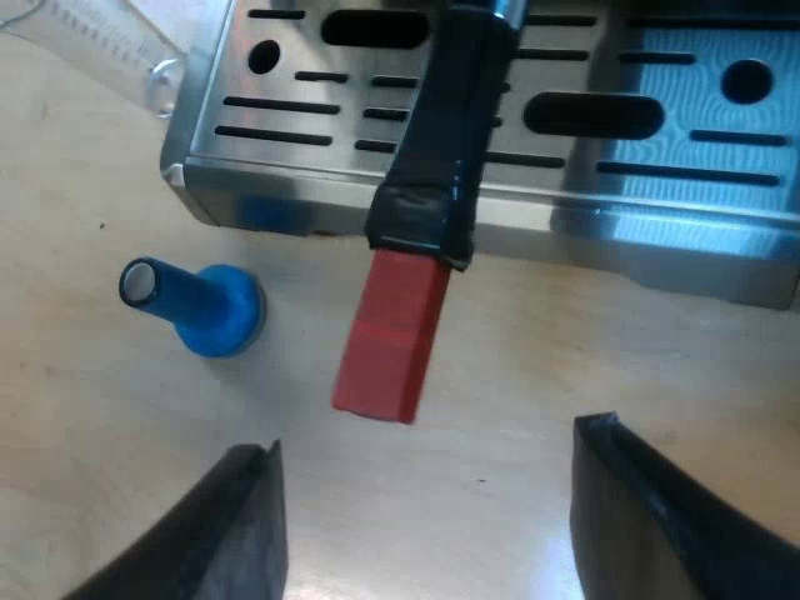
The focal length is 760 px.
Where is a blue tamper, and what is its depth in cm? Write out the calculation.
Pixel: (215, 306)
Endpoints: (124, 302), (263, 315)
Span in pixels = sqrt((263 - 124)^2 + (315 - 302)^2) = 140 px
True span: about 7.3 cm
Depth = focal length * true span / span in pixels = 760 * 7.3 / 140 = 39.6 cm
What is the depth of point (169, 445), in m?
0.421
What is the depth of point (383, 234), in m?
0.216
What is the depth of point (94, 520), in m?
0.427
